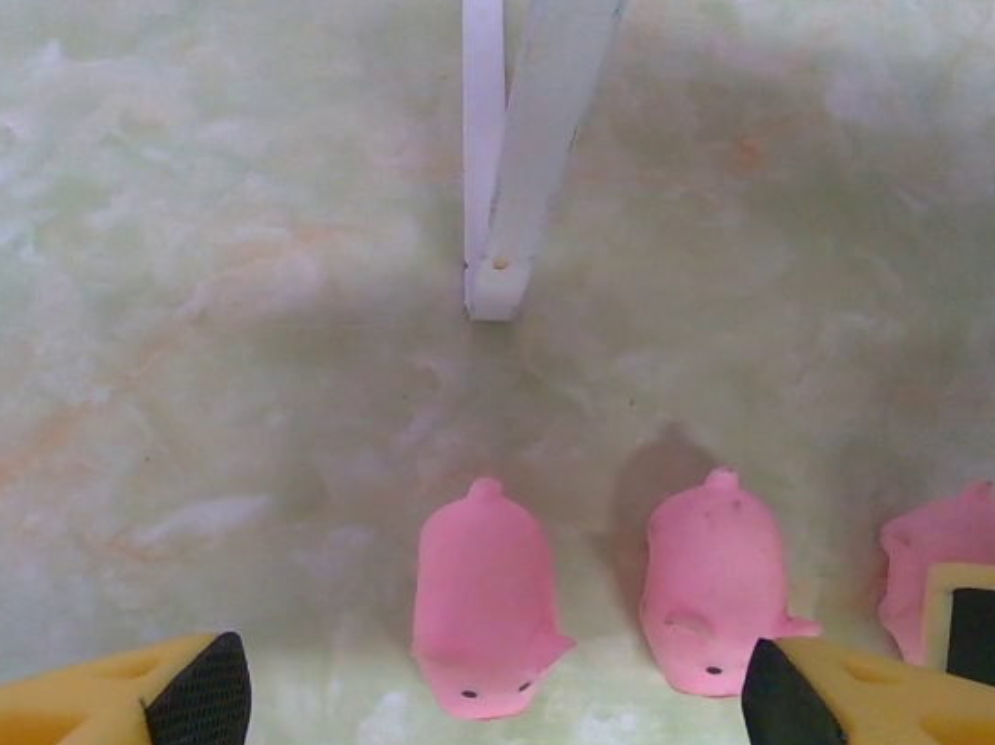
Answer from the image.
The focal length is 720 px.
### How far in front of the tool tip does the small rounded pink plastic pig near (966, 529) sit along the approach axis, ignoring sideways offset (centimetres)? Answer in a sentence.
The forward offset of the small rounded pink plastic pig near (966, 529) from the gripper's fingertips along the gripper's axis is 5.7 cm.

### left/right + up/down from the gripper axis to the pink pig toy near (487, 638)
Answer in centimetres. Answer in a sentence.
In the end effector's frame, pointing the fingers straight at the pink pig toy near (487, 638) calls for a shift of 0.2 cm left and 3.6 cm down.

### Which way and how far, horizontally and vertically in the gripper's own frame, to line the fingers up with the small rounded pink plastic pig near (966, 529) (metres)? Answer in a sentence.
The sideways and vertical offset from the gripper's axis to the small rounded pink plastic pig near (966, 529) is 0.103 m right and 0.029 m down.

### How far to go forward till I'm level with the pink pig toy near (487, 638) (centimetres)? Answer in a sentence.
The remaining forward travel before the fingers are even with the pink pig toy near (487, 638) is 3.1 cm.

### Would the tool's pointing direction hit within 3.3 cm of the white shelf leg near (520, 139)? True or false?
false

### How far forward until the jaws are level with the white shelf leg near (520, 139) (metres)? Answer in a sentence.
For the fingertips to be even with the white shelf leg near (520, 139), the arm must advance 0.048 m.

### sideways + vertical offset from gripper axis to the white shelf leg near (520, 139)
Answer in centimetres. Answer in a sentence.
The alignment correction needed for the white shelf leg near (520, 139) in the gripper's own frame is 0.3 cm right and 5.4 cm up.

